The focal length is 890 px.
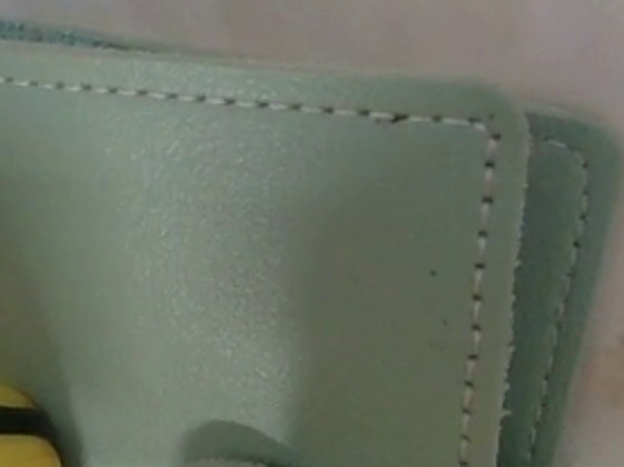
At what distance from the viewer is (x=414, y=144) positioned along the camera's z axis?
0.243 ft

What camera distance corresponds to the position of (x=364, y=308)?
0.268 feet

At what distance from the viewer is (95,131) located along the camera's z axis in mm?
86

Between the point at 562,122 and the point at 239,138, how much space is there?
31 mm

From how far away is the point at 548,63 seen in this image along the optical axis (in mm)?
85

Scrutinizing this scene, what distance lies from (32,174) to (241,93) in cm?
2.7

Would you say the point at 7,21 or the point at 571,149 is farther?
the point at 7,21

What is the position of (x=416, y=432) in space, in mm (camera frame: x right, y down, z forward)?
(10, 19, 85)

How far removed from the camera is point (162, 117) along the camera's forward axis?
0.271 ft

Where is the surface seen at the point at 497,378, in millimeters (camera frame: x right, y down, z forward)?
(17, 13, 80)

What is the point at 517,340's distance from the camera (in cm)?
9.0

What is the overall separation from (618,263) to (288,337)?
3.4cm

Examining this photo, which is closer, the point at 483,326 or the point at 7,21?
the point at 483,326

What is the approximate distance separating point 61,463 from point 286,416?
0.117 ft

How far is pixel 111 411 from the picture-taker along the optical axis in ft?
0.330

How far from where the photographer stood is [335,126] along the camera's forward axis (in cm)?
7.6

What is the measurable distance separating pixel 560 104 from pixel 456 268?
2.1 cm

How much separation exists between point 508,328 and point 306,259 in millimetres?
19

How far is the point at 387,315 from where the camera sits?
8.1 centimetres

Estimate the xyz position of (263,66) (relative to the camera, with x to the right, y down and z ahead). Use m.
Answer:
(-0.004, -0.015, 0.078)
